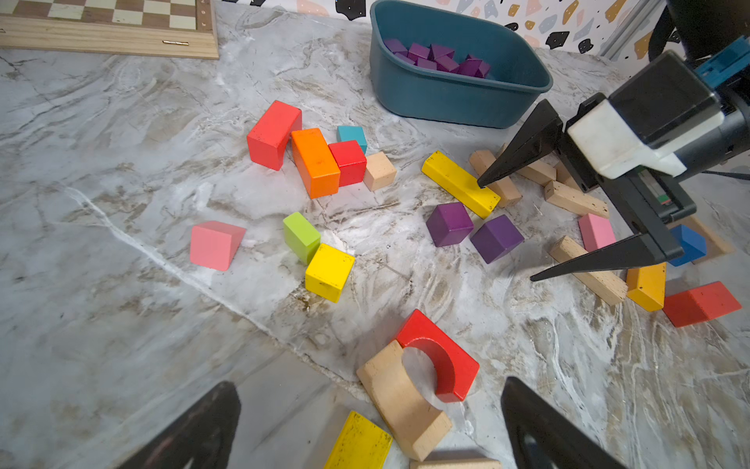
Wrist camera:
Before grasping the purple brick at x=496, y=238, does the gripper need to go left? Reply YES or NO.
NO
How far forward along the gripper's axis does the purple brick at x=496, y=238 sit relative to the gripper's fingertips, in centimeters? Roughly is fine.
Around 16cm
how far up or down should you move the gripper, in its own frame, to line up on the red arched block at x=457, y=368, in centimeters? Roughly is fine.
Down 7cm
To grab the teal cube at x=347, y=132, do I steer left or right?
Left
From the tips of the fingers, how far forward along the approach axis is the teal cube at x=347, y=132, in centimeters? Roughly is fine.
Around 25cm
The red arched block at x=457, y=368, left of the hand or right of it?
Right
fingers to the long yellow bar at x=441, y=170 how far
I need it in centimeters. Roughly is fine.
Around 25cm
